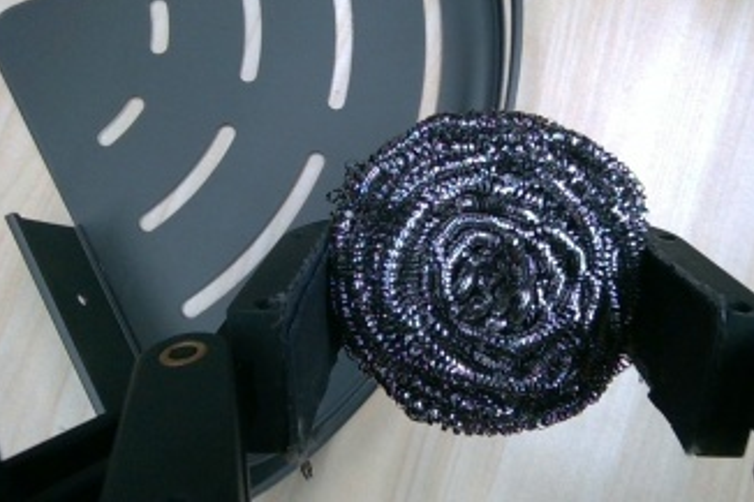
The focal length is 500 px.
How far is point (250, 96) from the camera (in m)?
0.22
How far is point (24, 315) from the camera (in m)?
0.20
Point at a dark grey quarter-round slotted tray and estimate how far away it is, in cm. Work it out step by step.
Position in the image: (121, 276)
Endpoints: (13, 228), (423, 53)
Size in pixels = √((423 − 13)² + (228 − 53)²) = 446 px
True size ≈ 16.9 cm
Depth = focal length × true size / size in pixels = 500 × 16.9 / 446 = 18.9 cm
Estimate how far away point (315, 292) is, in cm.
8.2
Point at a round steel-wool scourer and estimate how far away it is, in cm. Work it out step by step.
Position in the image: (489, 230)
Endpoints: (489, 114), (489, 433)
Size in pixels = 433 − 114 = 319 px
True size ≈ 5.4 cm
Depth = focal length × true size / size in pixels = 500 × 5.4 / 319 = 8.5 cm
